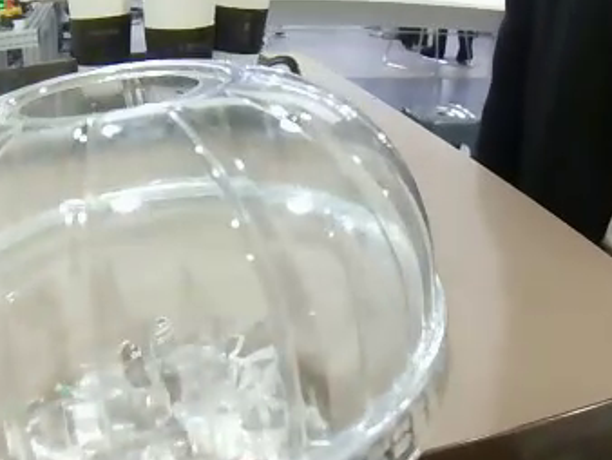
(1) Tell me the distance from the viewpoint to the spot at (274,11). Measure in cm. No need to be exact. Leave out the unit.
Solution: 192
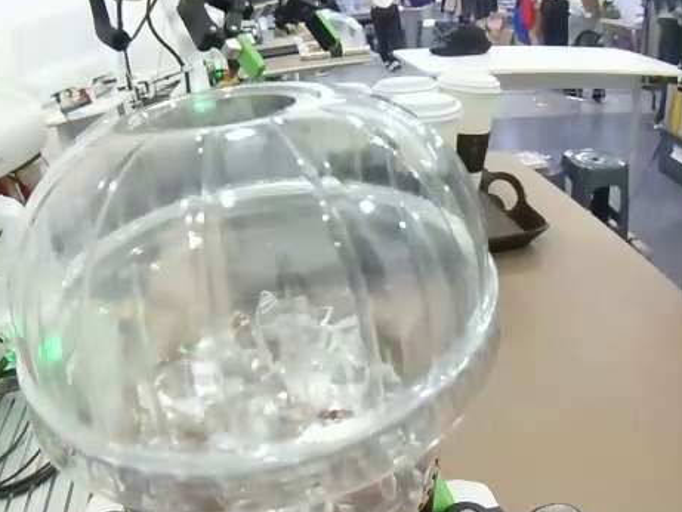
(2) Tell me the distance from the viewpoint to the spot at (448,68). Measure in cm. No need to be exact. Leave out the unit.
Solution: 177
